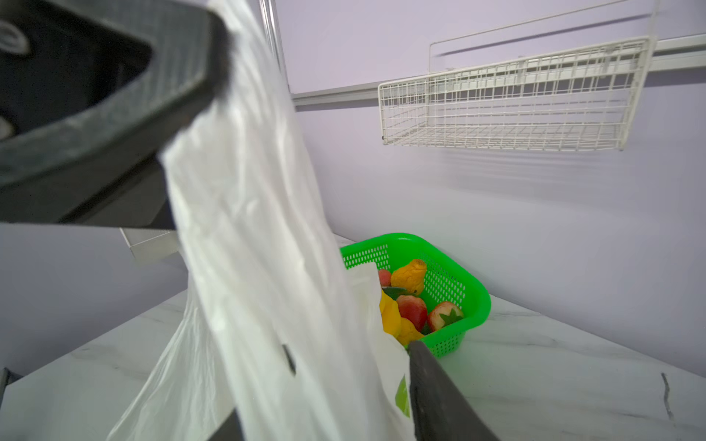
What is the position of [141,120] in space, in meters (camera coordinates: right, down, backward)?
(-0.039, -0.017, -0.047)

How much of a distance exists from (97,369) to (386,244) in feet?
1.94

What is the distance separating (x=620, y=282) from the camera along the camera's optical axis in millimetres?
380

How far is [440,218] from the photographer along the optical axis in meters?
0.55

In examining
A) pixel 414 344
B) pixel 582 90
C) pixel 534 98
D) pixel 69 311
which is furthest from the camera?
pixel 69 311

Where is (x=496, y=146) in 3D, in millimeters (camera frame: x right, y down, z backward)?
(172, -73, -288)

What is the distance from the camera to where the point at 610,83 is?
0.922 feet

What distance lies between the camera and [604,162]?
350mm

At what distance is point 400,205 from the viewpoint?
616 millimetres

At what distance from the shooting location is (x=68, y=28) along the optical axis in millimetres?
64

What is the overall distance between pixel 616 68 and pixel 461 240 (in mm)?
334

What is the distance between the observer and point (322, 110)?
0.69 m

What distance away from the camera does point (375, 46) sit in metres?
0.52

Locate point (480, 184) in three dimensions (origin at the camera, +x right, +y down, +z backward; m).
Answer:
(0.253, -0.052, -0.473)

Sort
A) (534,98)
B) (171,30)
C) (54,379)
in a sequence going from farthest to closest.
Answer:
1. (54,379)
2. (534,98)
3. (171,30)

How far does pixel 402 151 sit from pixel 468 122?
153 millimetres

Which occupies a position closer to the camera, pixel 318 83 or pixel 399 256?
pixel 399 256

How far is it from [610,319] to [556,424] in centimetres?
20.9

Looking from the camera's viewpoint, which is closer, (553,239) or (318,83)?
(553,239)

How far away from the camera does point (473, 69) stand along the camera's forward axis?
360mm

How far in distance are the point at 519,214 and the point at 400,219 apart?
0.25 m

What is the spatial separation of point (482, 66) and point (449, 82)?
0.07 metres
